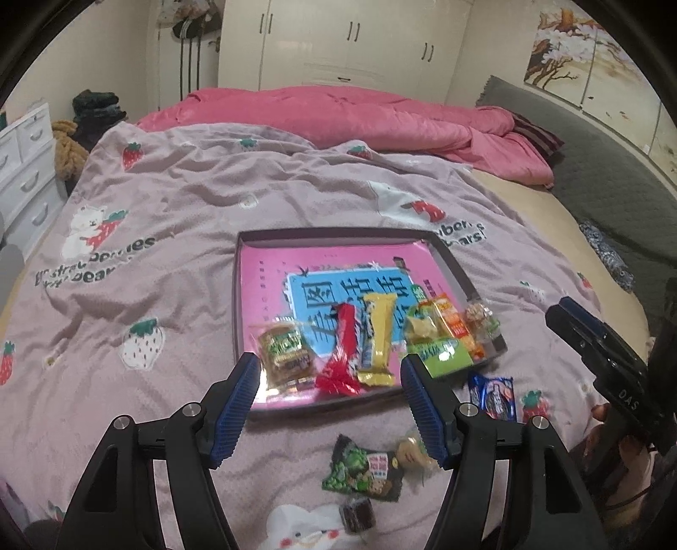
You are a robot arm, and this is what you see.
Operator: What is the distance between the camera and pixel (119, 261)?
Robot: 25.7 centimeters
Operator: Which has the larger distance to the camera, pixel (439, 342) or pixel (128, 398)?
Robot: pixel (439, 342)
Operator: What is the distance between the camera and pixel (513, 255)?
Robot: 41.9 centimeters
Operator: In this picture, how far from the camera is pixel (357, 372)?
Robot: 21.8 centimeters
Operator: depth from camera for pixel (232, 185)
Robot: 40.6 centimeters
Operator: If you stretched a string from pixel (513, 255) straight to pixel (128, 398), how long would it be?
Robot: 62.5 centimeters
Operator: Any idea how far pixel (119, 261) is from pixel (439, 342)?
Robot: 40.5 centimeters
